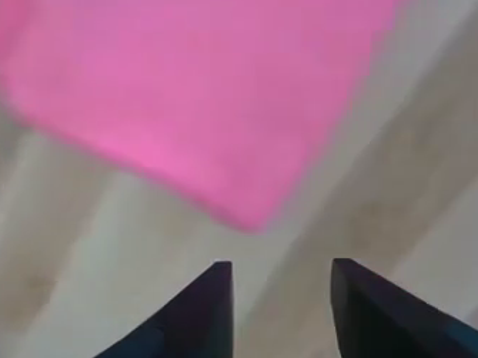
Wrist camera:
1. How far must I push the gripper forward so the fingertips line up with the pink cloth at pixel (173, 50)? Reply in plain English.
In the pointing direction, the distance still to close between the jaws and the pink cloth at pixel (173, 50) is 10.8cm.
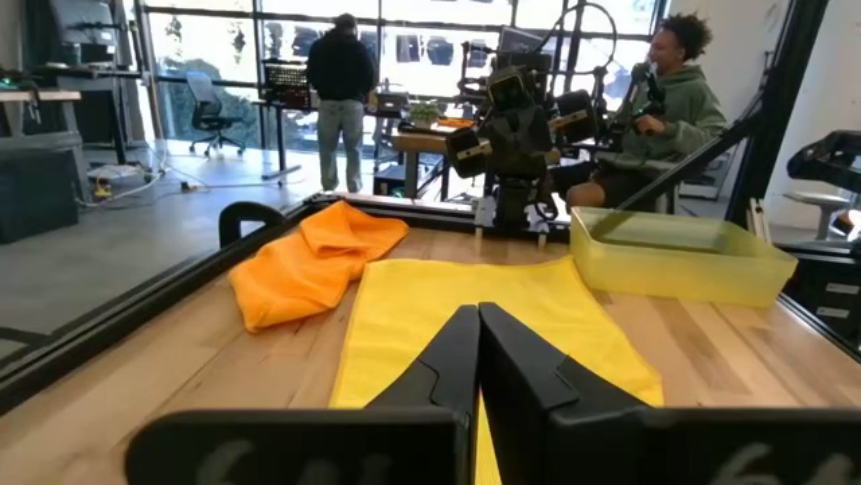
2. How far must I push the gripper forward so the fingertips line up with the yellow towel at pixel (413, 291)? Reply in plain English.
In the pointing direction, the distance still to close between the jaws and the yellow towel at pixel (413, 291) is 37.8cm.
